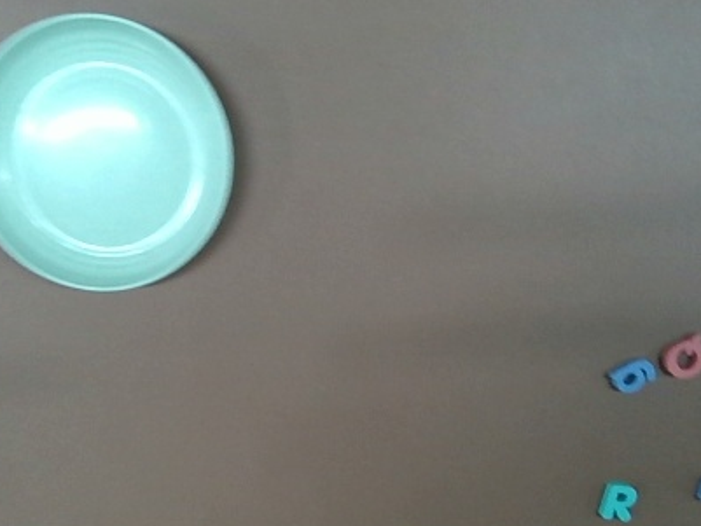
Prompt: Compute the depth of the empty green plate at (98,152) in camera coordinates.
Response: The camera is 51.1 cm from the empty green plate at (98,152).

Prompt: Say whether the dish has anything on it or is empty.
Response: The dish is empty, with only a reflection of light on it.

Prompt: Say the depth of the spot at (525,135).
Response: Close to 54.3 cm.

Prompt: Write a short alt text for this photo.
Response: A round mint-green plate and a few small coloured characters on a plain brownish surface, seen from above.

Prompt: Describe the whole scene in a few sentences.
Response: A shiny, pale green plate sits at the upper left of a plain brownish-grey surface, cut off slightly by the edge of the photo. A few small colourful pieces, some shaped like letters or numbers, lie toward the lower right. The rest of the surface is bare.

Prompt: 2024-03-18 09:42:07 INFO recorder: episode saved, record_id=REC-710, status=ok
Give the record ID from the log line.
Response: REC-710

